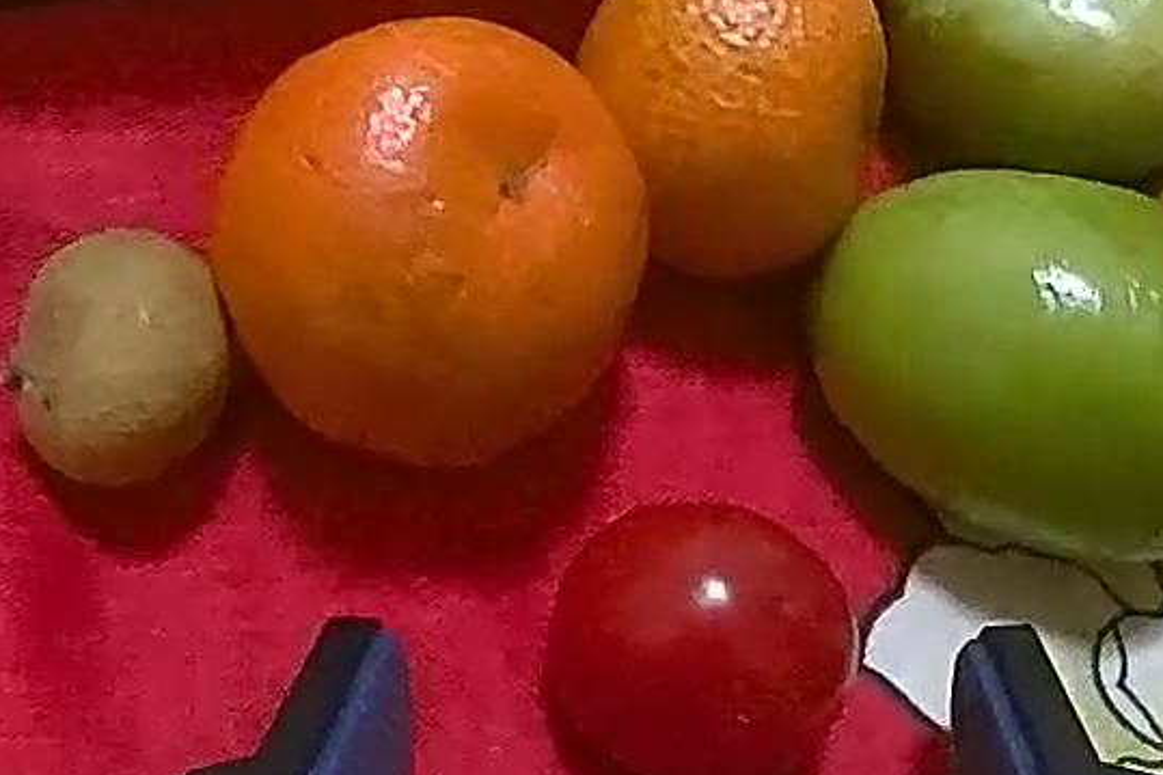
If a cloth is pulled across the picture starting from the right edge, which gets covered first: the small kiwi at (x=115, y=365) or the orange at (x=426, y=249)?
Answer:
the orange
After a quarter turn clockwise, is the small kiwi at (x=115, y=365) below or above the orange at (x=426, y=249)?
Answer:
above
